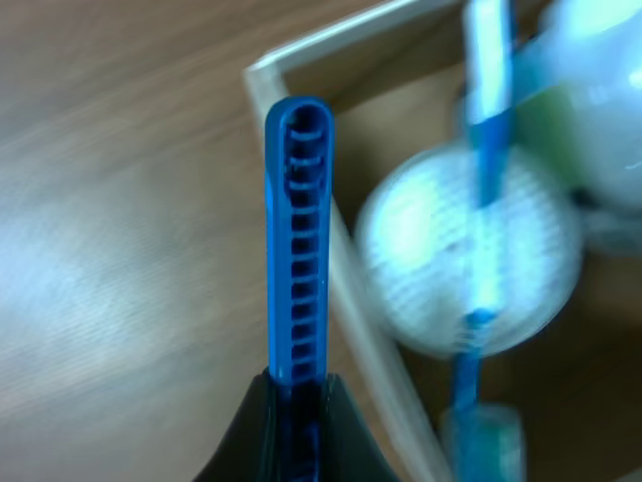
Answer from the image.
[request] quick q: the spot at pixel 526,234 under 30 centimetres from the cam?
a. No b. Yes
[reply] b
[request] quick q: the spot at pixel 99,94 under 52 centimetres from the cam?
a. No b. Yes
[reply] b
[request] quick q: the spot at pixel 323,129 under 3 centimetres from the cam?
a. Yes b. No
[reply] b
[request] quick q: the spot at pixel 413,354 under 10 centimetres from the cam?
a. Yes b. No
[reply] b
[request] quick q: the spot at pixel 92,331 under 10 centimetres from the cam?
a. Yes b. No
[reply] b
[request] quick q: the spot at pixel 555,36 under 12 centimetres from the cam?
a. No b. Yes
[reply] a
